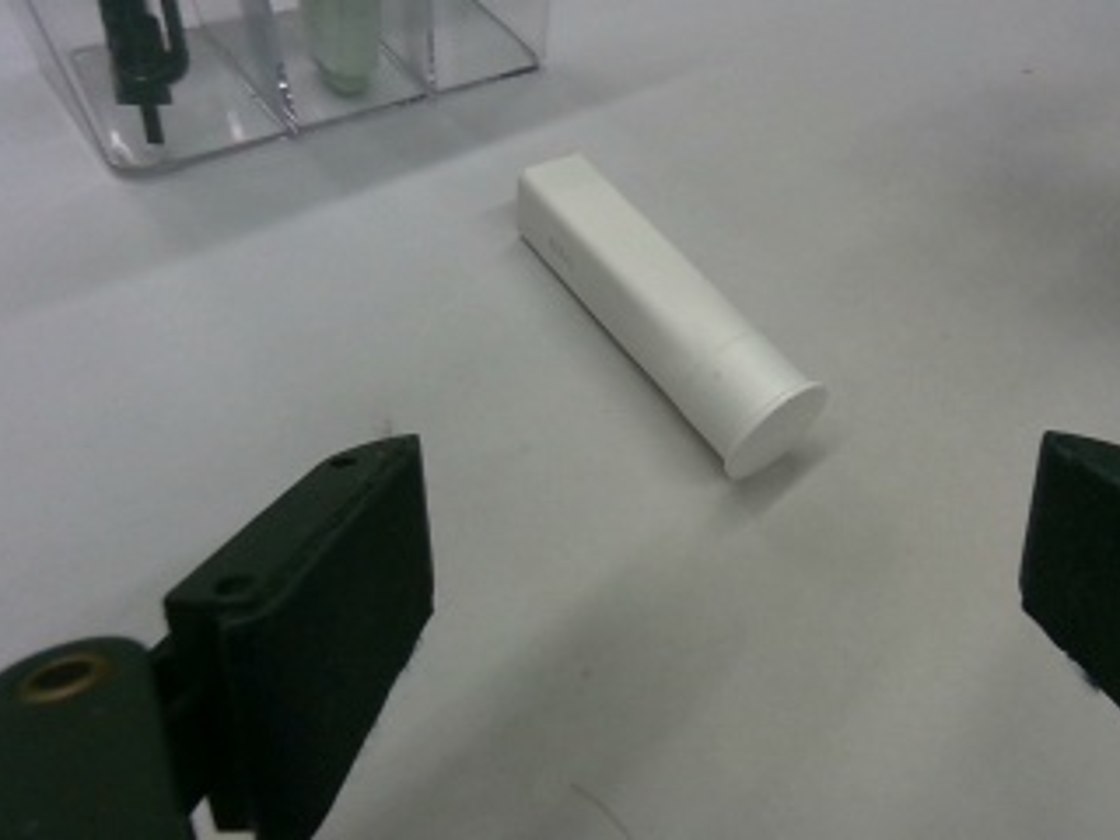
What's the actual width across the white tube near (736, 390)?

23 mm

What's your best estimate of how long the white tube near (736, 390) is?

90 mm

What's the camera depth reading for the organizer?

174 mm

